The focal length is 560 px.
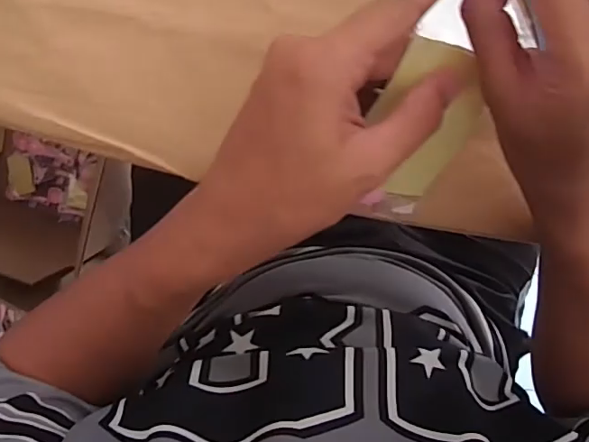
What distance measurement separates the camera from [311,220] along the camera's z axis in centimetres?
23.9

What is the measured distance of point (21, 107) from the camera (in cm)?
31.3

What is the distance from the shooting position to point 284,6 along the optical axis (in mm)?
314

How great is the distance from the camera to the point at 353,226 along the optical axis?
513mm

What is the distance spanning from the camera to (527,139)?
0.746 ft
